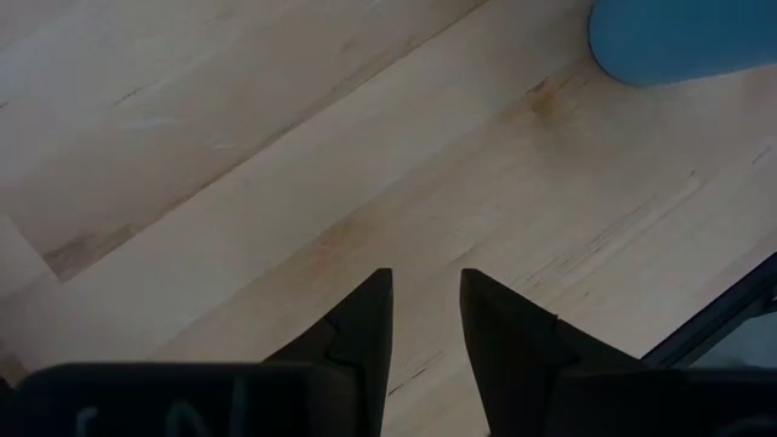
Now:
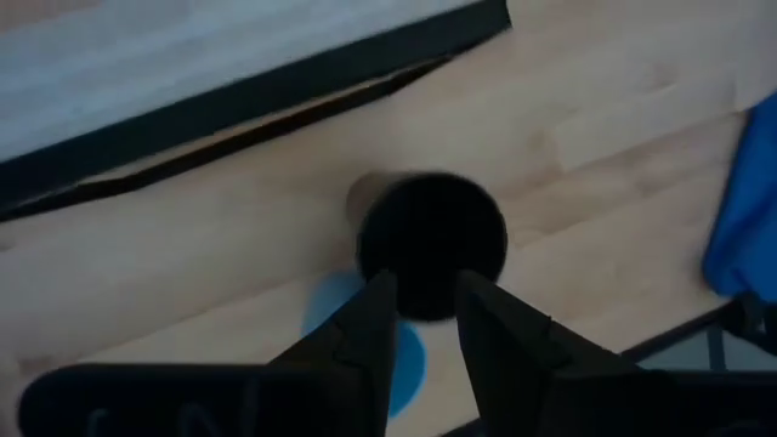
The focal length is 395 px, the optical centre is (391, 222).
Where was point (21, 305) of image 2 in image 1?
[27, 147]
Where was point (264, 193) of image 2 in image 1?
out of view
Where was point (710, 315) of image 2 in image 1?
out of view
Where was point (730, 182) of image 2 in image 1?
out of view
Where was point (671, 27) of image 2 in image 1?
out of view
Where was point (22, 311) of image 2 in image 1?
[31, 158]
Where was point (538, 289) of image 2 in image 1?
out of view
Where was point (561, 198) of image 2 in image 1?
out of view
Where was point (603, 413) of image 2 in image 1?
on the gripper
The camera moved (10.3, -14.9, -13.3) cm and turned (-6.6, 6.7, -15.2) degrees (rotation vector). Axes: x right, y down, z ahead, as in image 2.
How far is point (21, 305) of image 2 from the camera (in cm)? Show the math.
Match in image 1: (27, 147)
Lens distortion: small
Without the rotation = (27, 147) rotated by (6.6, -6.7, 15.2) degrees = (-43, -32)
Disparity in y = -32 - 305 = -337 px
Pixels from centre = -32 - 222 = -254 px
Depth = (focal length * move down - pixels from centre * move ahead) / disparity = (395 * (-14.9) - (-254) * (-13.3)) / (-337) = (-5885.5 - 3378.2) / (-337) = -9263.7 / (-337) = 27.5 cm
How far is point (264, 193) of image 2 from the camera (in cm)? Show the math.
Match in image 1: out of view, so can't triangulate
Depth ≈ 29.1 cm
